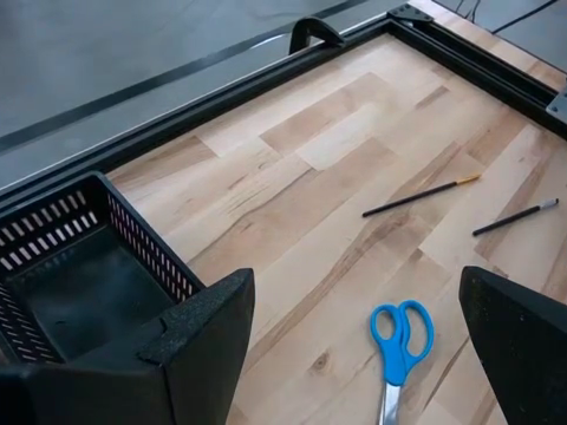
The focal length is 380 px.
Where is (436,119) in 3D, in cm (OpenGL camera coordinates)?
(20.8, 12.6, -50.2)

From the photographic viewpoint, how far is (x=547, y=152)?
48.4 cm

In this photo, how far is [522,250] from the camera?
1.266 feet

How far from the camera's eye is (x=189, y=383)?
0.068 metres

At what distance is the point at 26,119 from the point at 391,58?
5.264ft

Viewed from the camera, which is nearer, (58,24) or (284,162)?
(284,162)

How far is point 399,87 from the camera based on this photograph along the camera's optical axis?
0.534 m

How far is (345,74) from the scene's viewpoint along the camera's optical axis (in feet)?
1.772

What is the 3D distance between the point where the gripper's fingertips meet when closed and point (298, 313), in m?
0.228

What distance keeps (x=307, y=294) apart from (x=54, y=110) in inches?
68.04

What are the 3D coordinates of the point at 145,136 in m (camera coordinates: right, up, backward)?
(-0.141, 0.079, -0.412)

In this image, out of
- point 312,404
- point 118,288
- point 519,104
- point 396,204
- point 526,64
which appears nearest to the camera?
point 312,404

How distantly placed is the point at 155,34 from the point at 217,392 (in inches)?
91.49

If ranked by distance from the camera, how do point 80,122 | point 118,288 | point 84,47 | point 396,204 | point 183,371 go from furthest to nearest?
point 84,47 > point 80,122 > point 396,204 > point 118,288 > point 183,371

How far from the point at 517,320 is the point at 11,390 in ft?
0.273

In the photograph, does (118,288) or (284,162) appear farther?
(284,162)

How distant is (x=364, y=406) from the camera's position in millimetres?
285

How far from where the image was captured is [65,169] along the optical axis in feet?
1.232

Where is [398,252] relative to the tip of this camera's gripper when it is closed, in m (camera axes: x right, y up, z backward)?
(0.094, -0.019, -0.264)

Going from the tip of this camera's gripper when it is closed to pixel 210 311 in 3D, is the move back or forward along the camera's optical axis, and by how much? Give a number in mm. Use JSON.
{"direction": "back", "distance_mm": 29}

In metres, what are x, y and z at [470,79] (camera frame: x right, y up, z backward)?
(0.289, 0.206, -0.563)

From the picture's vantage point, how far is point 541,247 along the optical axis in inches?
15.41

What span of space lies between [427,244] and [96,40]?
2.141 m

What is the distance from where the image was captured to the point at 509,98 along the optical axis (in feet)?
1.755

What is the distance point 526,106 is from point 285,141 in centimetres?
36.7

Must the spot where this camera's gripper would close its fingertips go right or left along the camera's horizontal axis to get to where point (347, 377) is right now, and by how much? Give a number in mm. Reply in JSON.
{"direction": "right", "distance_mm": 30}

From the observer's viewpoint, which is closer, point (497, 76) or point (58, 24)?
point (497, 76)
